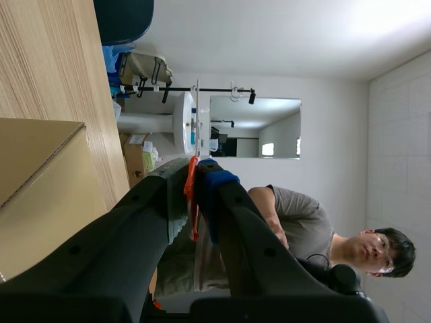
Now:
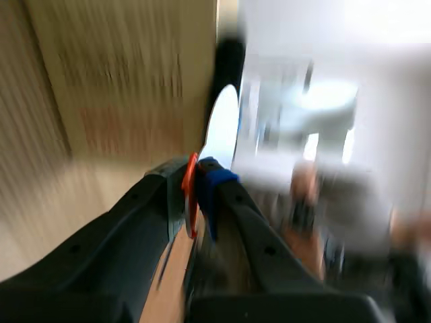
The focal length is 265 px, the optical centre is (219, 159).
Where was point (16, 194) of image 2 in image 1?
out of view
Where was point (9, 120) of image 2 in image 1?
out of view
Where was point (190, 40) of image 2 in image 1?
out of view
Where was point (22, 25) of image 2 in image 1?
out of view
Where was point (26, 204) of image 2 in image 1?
out of view
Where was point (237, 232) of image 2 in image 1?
on the gripper
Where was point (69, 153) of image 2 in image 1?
out of view
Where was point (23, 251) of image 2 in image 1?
out of view
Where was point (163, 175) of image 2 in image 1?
on the gripper
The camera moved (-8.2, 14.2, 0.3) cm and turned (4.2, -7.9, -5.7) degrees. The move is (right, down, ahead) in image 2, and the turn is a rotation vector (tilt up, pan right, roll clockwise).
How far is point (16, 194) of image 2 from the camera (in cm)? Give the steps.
In image 1: out of view, so can't triangulate
Depth by eye ≈ 14.6 cm
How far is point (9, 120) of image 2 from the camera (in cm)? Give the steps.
In image 1: out of view, so can't triangulate
Depth by eye ≈ 13.6 cm
